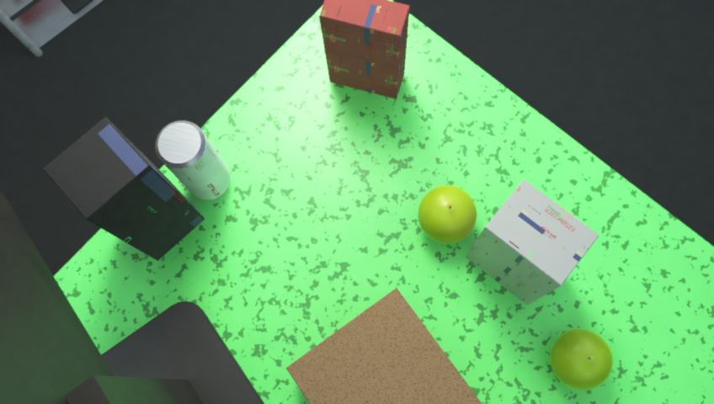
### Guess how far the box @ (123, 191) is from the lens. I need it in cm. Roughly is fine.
64 cm

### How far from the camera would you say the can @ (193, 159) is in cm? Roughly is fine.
72 cm

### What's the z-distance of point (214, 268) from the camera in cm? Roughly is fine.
83 cm

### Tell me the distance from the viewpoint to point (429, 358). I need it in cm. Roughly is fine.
70 cm

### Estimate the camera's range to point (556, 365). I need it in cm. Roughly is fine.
75 cm

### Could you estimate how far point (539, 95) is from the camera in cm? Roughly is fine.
186 cm

